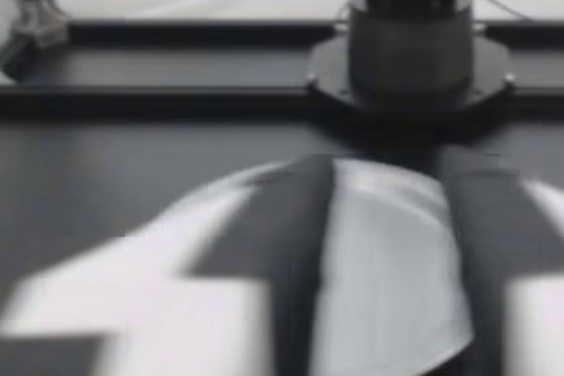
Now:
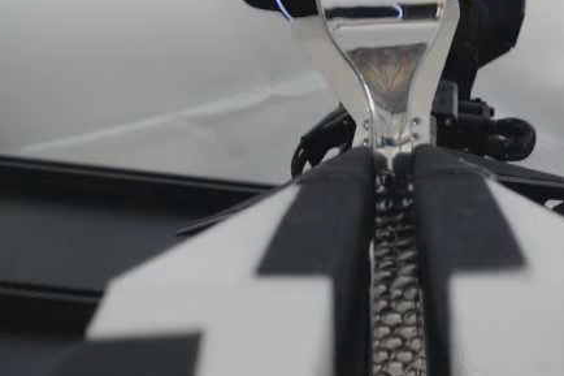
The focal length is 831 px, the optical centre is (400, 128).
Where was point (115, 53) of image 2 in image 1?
out of view
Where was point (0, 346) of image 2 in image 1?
[138, 115]
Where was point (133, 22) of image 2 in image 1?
out of view
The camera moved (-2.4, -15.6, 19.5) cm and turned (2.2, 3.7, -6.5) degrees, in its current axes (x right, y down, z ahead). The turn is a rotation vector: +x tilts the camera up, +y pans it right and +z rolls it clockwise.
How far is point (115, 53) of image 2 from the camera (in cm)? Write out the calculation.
Match in image 1: out of view, so can't triangulate
Depth by eye ≈ 84.9 cm
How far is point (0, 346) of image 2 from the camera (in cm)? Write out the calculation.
Match in image 1: (138, 115)
Lens distortion: small
Without the rotation = (138, 115) rotated by (-2.2, -3.7, 6.5) degrees = (79, 114)
Disparity in y = 114 - 346 = -232 px
Pixels from centre = 114 - 128 = -14 px
Depth = (focal length · move down - pixels from centre · move ahead) / disparity = (831 · (-15.6) - (-14) · 19.5) / (-232) = (-12963.6 - (-273)) / (-232) = -12690.6 / (-232) = 54.7 cm
